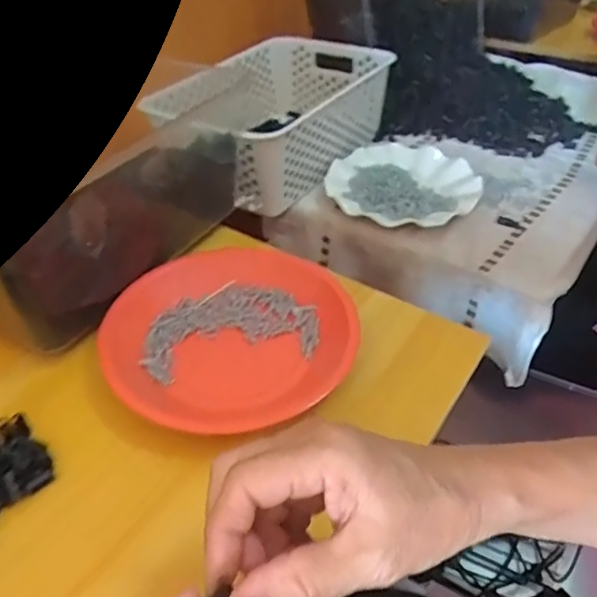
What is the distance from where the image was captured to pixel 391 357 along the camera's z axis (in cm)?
50.4

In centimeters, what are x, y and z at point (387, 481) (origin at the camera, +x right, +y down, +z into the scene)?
(3.7, 7.7, 22.9)

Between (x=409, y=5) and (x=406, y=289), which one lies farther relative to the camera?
(x=409, y=5)

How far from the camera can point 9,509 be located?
33.6cm

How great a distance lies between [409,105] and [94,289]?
0.559 metres

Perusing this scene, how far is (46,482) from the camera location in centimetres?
34.5

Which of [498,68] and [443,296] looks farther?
[498,68]

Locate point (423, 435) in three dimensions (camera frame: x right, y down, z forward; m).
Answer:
(0.118, 0.129, 0.512)

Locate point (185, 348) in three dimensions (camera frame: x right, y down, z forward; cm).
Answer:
(-9.1, 4.0, 43.4)

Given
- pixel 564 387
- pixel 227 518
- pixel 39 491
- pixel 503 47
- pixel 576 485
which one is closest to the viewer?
pixel 227 518

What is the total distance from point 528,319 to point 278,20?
2.650 ft

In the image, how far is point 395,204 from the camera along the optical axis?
0.627 metres

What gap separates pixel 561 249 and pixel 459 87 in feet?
1.245

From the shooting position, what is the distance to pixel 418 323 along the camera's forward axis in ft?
1.581

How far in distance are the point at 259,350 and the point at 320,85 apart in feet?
1.804

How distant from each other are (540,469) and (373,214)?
41.6 centimetres

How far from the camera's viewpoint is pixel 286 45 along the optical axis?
0.821m

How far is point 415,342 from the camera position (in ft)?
1.607

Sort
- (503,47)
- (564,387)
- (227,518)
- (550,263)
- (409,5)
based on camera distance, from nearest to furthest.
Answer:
(227,518), (550,263), (564,387), (409,5), (503,47)

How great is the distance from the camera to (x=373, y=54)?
759 mm

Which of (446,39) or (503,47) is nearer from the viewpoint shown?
(446,39)

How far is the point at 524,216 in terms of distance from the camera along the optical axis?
0.632m

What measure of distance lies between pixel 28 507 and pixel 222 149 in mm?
352
